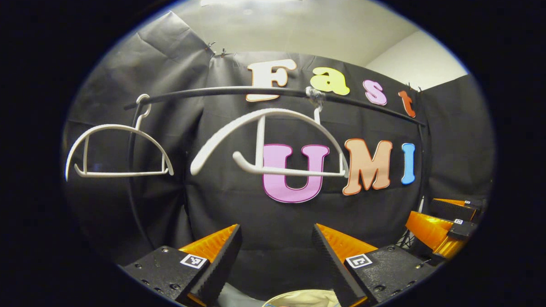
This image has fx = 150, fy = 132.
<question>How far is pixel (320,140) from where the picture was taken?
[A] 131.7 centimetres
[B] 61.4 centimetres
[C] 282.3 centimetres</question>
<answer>[B]</answer>
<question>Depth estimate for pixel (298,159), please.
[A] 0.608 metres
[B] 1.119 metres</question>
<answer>[A]</answer>
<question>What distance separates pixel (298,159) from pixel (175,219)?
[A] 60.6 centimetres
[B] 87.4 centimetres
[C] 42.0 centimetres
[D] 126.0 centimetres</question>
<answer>[A]</answer>
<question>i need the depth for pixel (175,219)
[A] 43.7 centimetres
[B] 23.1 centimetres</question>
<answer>[A]</answer>
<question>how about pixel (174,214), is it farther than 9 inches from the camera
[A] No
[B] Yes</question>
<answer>[B]</answer>
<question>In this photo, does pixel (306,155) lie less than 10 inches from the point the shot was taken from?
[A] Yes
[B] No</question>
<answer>[B]</answer>
